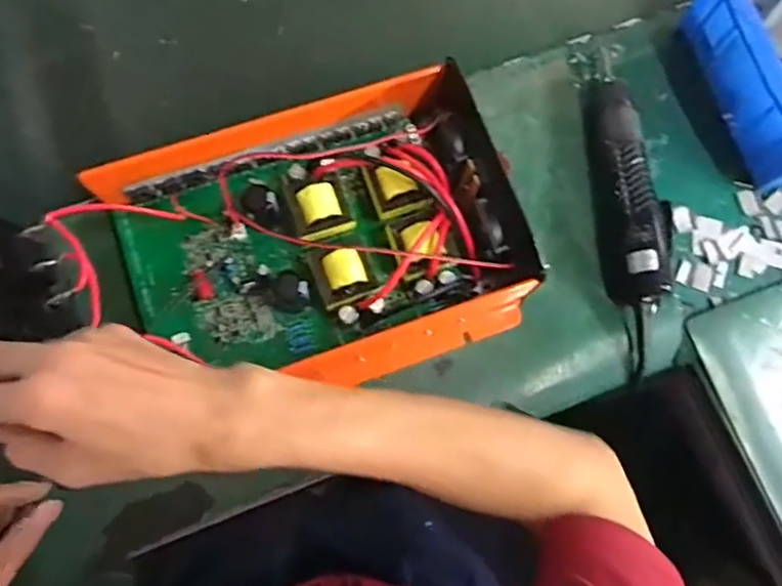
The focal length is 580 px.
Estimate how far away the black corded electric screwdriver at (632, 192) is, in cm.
50.8
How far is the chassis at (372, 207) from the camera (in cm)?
46.3
